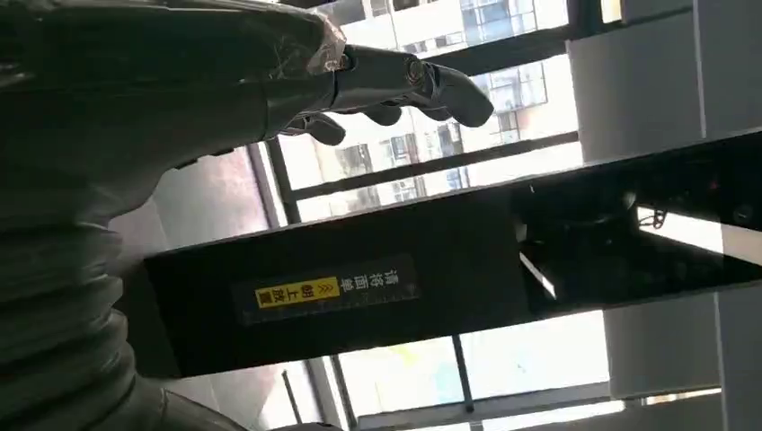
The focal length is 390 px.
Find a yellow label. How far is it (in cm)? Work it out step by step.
Pixel: (308, 291)
Opposite edges: (257, 299), (337, 286)
Size in pixels = sqrt((337 - 257)^2 + (299 - 286)^2) = 81 px
Real size: about 9.0 cm
Distance = focal length * real size / size in pixels = 390 * 9.0 / 81 = 43.3 cm
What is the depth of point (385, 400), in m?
2.679
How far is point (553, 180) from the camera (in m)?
0.359
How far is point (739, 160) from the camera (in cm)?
34.1
